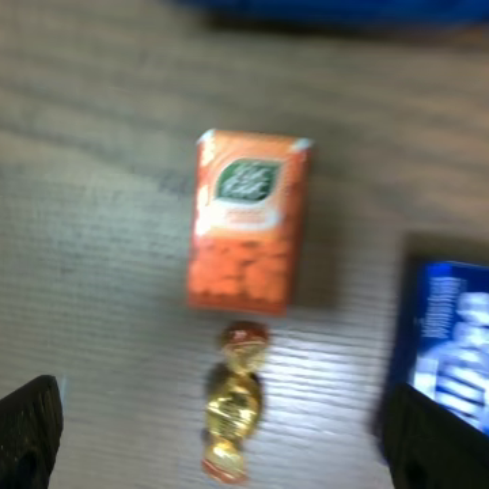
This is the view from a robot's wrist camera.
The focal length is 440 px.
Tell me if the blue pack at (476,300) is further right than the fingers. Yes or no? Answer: Yes
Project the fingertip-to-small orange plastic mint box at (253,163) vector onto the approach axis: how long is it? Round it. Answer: 8 cm
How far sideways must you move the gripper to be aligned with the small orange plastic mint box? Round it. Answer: 1 cm to the right
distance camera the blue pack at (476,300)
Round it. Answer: 15 cm
